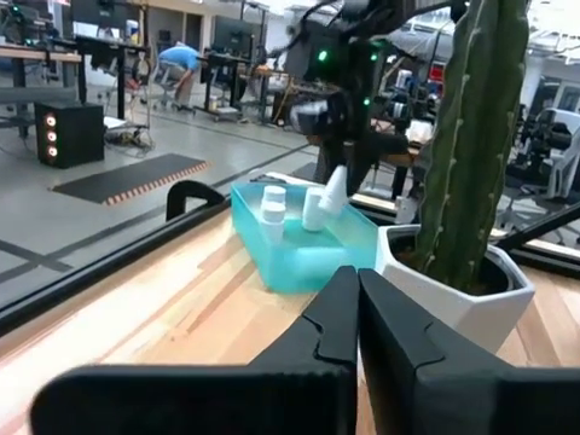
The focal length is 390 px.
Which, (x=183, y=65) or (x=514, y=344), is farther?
(x=183, y=65)

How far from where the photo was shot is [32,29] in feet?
11.674

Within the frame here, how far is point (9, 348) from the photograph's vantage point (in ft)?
1.220

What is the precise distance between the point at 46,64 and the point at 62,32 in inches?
24.86

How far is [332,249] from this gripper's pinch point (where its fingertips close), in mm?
410

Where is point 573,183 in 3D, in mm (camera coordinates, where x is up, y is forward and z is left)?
(336, 3553, -2757)

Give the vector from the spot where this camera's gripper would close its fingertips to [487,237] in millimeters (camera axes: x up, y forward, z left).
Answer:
(3, 209, -148)

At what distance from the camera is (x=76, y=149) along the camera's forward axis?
354.7 cm

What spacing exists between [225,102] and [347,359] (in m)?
6.735

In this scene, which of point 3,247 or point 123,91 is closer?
point 3,247

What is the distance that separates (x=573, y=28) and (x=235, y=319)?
5906mm

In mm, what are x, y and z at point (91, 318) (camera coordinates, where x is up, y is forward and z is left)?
(-105, 423, 205)

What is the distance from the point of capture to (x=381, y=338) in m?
0.076

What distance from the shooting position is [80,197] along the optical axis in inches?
116.63

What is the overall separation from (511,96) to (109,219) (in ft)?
9.162

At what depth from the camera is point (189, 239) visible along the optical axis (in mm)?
622

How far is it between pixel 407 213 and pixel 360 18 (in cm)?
41.7

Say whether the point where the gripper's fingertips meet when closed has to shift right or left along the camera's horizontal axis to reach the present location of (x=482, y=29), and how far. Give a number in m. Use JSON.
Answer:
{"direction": "right", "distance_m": 0.120}

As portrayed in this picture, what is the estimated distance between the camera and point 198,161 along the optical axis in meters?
4.289

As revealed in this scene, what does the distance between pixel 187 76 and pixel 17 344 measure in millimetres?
6039

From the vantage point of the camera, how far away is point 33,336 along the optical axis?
39.0 centimetres

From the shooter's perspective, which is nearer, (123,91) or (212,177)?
(212,177)

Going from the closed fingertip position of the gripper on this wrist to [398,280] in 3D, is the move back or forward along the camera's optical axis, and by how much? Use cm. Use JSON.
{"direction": "forward", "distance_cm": 20.7}

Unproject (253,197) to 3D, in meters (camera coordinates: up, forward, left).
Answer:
(0.034, 0.686, 0.062)

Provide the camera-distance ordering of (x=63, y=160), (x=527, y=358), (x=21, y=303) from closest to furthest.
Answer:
(x=21, y=303), (x=527, y=358), (x=63, y=160)

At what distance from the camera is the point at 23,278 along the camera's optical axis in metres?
1.958

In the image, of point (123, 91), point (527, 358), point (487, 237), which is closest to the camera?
point (487, 237)
